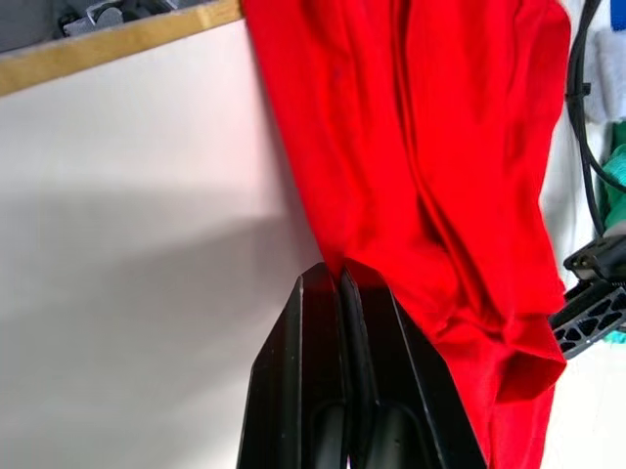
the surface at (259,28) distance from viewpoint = 87 millimeters
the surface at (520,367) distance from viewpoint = 203 millimeters
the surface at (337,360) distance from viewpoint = 63 millimeters
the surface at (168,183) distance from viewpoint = 84 millimeters
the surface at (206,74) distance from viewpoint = 85 millimeters
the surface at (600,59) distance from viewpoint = 285 millimeters
